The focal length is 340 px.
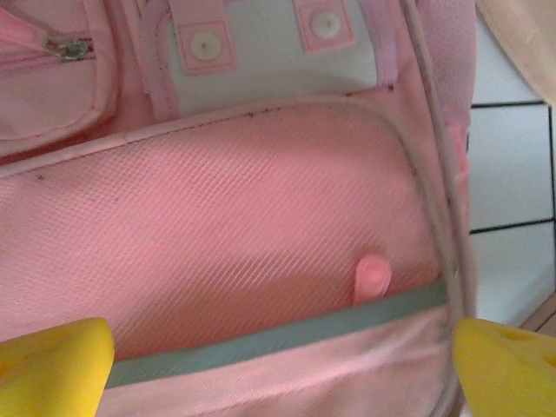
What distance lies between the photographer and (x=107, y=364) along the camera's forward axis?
0.303 ft

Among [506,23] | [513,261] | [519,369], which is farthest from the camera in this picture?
[513,261]

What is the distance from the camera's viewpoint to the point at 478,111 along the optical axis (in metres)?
0.27

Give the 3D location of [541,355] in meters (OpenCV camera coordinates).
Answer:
(0.055, 0.030, 0.070)

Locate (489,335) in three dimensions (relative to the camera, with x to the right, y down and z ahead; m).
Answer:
(0.050, 0.030, 0.080)

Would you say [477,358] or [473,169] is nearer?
[477,358]

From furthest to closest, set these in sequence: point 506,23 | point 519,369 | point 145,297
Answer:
point 506,23
point 145,297
point 519,369

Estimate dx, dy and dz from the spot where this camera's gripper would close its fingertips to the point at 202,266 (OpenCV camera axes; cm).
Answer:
(-3.3, -1.0, 5.6)

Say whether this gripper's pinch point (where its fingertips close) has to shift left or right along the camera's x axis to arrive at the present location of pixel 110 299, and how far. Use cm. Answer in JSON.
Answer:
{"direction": "left", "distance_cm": 7.2}

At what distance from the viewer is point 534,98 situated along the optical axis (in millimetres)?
278

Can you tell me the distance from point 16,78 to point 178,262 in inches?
4.43

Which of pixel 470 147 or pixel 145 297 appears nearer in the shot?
pixel 145 297

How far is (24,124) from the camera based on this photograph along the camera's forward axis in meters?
0.15

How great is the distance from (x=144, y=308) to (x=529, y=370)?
0.13 metres

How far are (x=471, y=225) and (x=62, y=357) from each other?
0.939 ft

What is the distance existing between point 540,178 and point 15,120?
14.44 inches

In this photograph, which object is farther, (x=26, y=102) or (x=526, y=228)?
(x=526, y=228)

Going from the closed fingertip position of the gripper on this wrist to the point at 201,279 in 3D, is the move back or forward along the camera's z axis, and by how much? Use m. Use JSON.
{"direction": "forward", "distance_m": 0.056}

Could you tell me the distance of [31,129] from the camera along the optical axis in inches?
6.13

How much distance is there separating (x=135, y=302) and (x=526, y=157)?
0.31 metres

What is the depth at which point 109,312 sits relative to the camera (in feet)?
0.48

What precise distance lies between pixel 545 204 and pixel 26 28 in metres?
0.38

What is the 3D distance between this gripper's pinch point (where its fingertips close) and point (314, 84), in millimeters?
127

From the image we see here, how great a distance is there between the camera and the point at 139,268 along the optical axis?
146 mm

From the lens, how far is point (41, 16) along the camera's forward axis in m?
0.16

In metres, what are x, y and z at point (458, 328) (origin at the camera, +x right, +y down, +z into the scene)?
(0.049, 0.032, 0.093)

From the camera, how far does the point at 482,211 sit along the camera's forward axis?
27.6 centimetres
